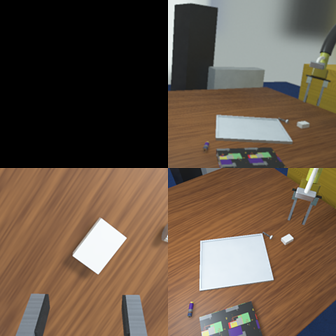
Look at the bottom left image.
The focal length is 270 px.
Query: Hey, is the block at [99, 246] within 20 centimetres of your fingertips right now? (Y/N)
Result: Y
